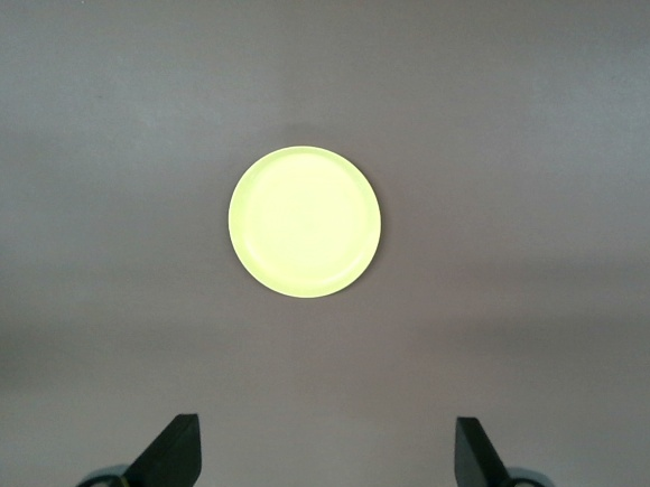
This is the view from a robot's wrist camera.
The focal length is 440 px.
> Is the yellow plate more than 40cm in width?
no
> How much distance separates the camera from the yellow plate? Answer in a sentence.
It's roughly 53.7cm from the lens.
